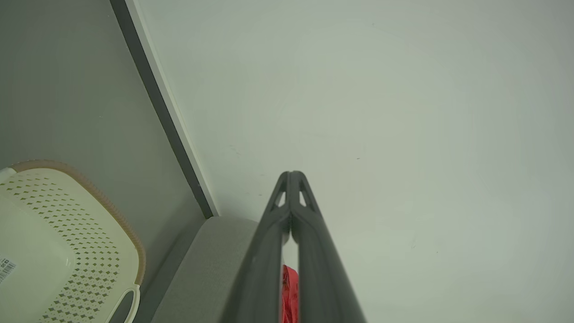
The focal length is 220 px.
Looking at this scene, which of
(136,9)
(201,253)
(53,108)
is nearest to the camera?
(53,108)

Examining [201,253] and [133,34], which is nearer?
[133,34]

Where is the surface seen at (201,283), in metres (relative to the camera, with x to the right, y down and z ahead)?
(-0.226, 0.325, 0.566)

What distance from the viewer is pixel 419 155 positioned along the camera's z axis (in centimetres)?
60.9

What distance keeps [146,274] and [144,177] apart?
0.907 ft

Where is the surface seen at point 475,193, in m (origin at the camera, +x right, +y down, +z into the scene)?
(0.558, 0.094, 0.622)

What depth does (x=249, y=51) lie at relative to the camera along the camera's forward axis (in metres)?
0.540

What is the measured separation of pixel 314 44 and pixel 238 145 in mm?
343

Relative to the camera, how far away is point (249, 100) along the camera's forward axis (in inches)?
23.64

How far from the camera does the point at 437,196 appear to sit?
645 mm

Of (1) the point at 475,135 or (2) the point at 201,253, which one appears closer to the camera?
(1) the point at 475,135

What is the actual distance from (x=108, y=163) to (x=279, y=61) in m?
0.485

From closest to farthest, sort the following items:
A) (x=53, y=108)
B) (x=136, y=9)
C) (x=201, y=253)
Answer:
(x=53, y=108) → (x=136, y=9) → (x=201, y=253)

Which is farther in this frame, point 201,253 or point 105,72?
point 201,253

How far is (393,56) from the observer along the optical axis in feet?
1.723

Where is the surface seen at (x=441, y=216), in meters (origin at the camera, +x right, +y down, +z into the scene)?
(0.492, 0.175, 0.675)

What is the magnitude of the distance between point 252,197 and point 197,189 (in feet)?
0.639

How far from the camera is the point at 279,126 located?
633 mm

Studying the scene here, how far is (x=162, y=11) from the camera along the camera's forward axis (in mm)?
505

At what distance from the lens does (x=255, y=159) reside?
69.4 centimetres

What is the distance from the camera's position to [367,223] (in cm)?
77.4

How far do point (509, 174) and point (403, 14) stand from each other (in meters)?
0.518

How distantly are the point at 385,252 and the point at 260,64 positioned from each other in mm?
773
